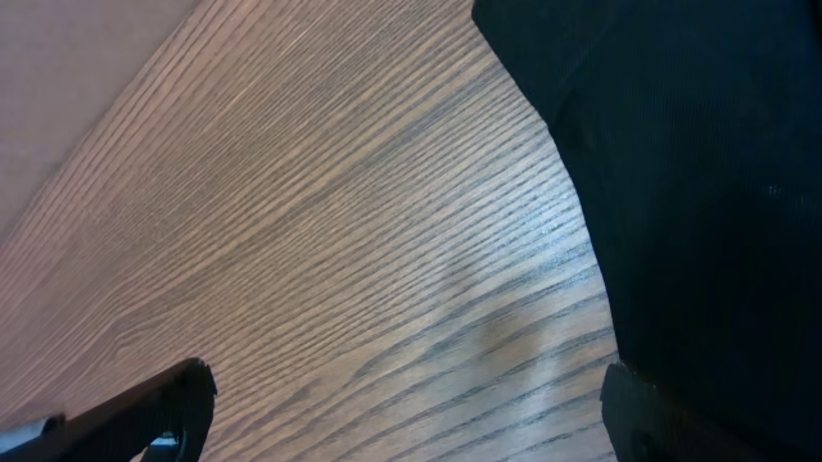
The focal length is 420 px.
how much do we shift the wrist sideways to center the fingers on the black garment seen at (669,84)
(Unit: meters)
right 0.090

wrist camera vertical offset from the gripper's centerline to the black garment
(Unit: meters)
up 0.058

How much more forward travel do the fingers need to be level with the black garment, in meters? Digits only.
0.079

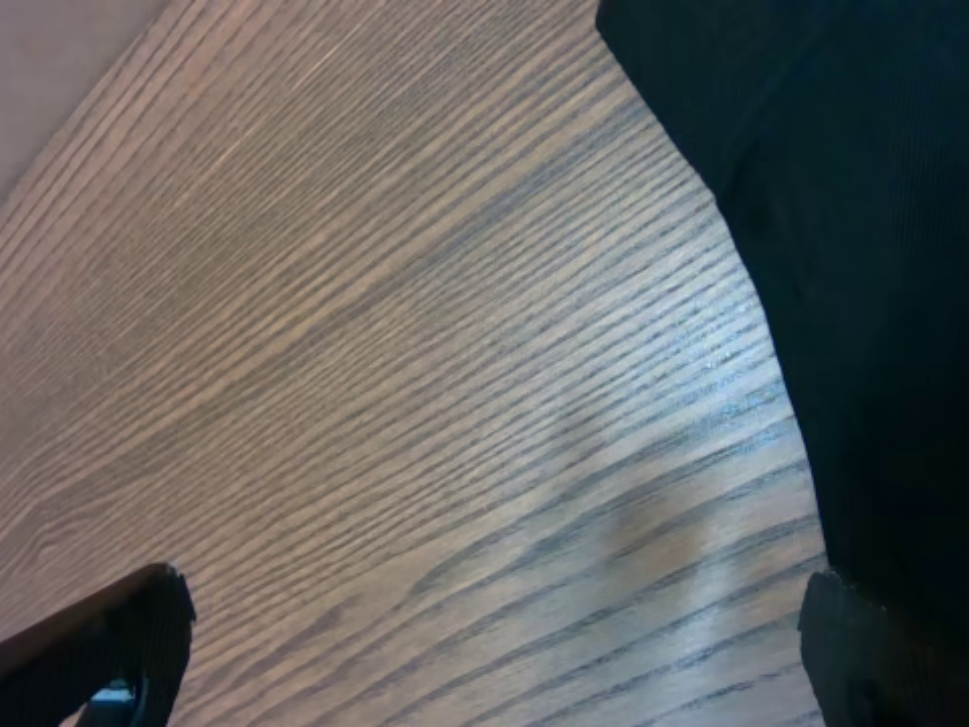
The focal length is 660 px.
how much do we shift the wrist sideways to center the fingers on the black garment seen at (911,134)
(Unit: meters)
right 0.088

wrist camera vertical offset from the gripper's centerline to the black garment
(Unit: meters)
up 0.058

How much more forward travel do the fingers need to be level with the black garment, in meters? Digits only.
0.075

